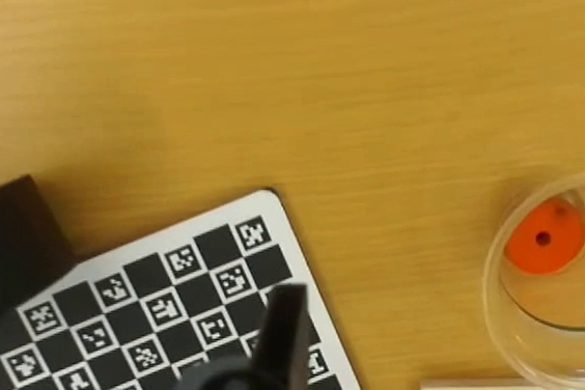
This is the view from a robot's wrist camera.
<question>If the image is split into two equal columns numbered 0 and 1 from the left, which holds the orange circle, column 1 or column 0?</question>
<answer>column 1</answer>
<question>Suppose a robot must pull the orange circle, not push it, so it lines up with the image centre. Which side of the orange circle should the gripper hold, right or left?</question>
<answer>left</answer>
